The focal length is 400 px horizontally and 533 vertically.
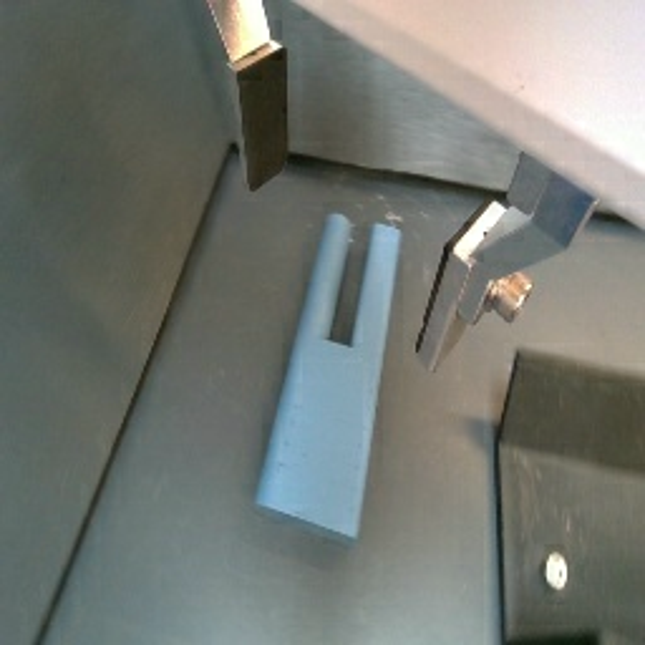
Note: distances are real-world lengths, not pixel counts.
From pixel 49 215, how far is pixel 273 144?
0.420 ft

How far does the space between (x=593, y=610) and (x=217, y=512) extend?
0.183 m

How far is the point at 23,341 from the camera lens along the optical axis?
7.45 inches

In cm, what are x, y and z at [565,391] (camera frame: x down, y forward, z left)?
(2.6, 20.2, -13.0)

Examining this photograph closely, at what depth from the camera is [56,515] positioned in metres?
0.189

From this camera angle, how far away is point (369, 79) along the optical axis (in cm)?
29.1

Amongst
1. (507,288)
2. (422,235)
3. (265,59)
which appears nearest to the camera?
(507,288)

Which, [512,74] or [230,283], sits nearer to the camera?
[512,74]

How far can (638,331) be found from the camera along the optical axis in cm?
25.2

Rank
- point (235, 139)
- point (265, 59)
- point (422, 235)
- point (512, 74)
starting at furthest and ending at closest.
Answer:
1. point (235, 139)
2. point (422, 235)
3. point (265, 59)
4. point (512, 74)

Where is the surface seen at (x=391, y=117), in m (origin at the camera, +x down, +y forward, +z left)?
(-0.116, 0.293, -0.057)

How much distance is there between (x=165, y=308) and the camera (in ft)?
0.817

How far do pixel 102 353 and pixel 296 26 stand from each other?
22.1 cm

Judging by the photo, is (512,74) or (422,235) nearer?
(512,74)

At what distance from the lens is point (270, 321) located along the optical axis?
25.5 cm

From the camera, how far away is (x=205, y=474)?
0.702 ft

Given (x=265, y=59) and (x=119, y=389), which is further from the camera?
(x=119, y=389)

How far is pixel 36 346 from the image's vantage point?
193 mm

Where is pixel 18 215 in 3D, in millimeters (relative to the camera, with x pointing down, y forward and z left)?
(-41, 196, 149)

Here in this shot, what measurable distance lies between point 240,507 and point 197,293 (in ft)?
0.365

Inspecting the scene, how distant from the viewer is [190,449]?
220 millimetres

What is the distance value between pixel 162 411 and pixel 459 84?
209mm

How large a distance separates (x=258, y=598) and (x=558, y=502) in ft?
0.512
